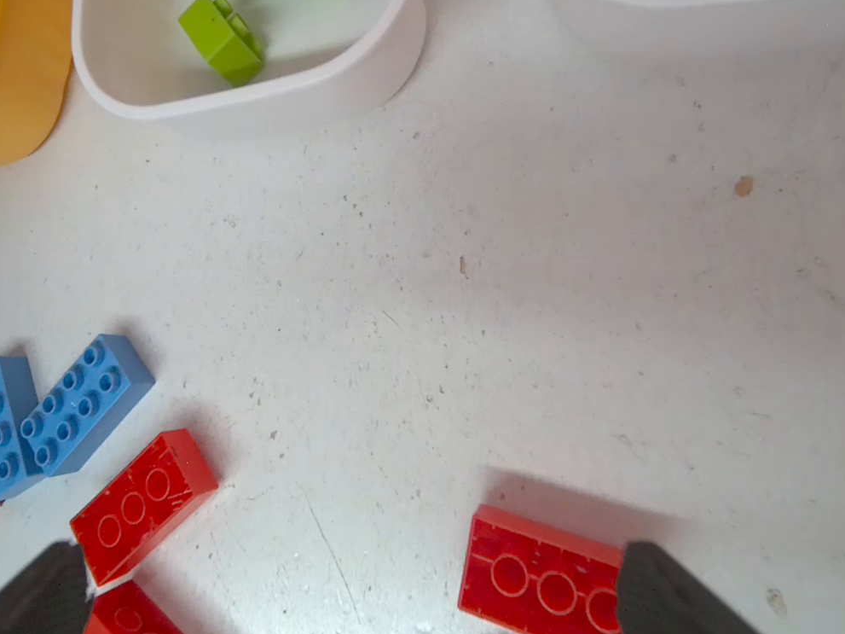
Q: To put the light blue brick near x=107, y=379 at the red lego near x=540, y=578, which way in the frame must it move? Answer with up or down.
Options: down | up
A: down
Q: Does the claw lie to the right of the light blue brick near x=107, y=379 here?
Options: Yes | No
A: Yes
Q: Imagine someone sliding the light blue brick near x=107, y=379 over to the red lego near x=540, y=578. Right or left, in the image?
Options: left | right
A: right
